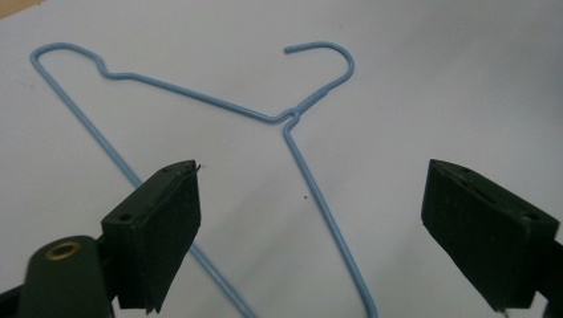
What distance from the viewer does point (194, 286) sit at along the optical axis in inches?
6.33

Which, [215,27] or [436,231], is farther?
[215,27]

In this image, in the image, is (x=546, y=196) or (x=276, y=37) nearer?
(x=546, y=196)

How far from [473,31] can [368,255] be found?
24.3cm

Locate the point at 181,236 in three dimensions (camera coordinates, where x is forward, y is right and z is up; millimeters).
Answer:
(81, -28, -22)

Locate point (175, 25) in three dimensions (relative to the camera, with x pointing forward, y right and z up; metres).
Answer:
(0.262, -0.097, 0.122)

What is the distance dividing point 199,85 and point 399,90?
0.528ft

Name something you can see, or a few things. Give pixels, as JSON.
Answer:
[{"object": "hanger", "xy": [306, 105]}]

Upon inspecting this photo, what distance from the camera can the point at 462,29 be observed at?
0.27m

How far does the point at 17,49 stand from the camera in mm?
242

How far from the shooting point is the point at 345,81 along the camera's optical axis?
0.776 ft

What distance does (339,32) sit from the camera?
0.27 meters

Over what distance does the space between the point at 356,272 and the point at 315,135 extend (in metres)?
0.10

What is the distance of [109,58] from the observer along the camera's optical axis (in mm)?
240

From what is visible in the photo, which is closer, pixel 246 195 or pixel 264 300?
pixel 264 300

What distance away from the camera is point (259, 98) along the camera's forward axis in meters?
0.23

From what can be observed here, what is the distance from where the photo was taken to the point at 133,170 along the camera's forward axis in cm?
19.3

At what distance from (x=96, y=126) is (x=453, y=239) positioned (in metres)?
0.23
